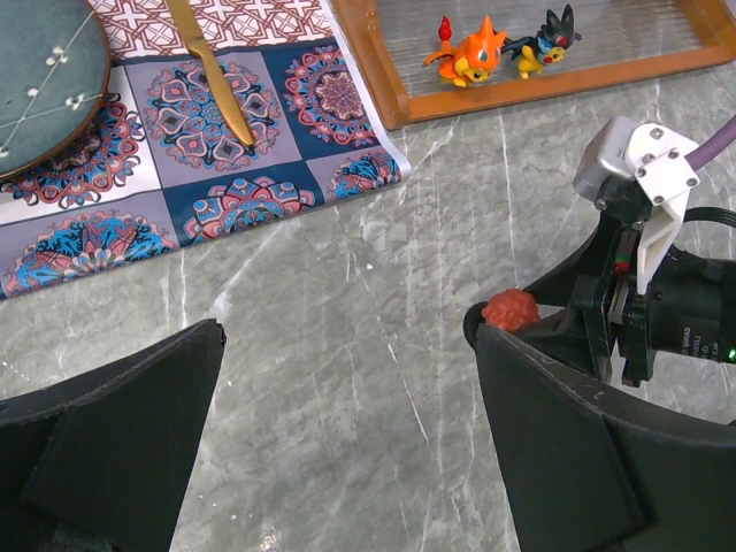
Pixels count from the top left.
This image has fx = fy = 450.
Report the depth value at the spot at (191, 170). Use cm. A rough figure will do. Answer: 36
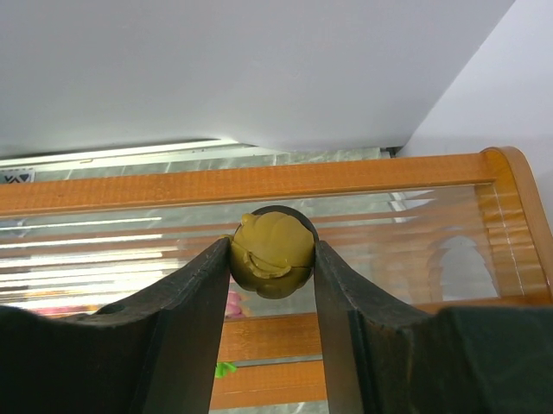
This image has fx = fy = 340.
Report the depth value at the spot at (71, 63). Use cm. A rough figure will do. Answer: 34
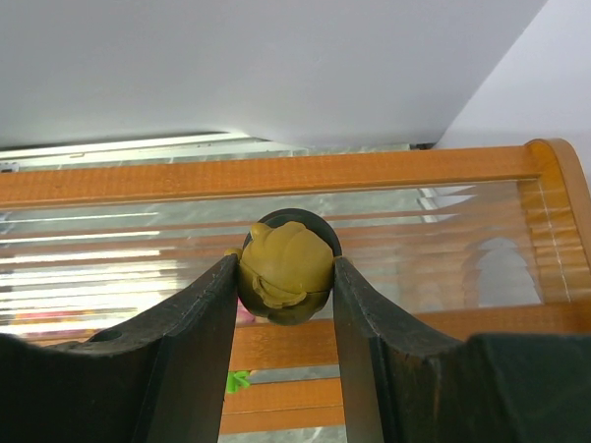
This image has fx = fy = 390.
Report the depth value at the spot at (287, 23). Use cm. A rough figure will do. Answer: 34
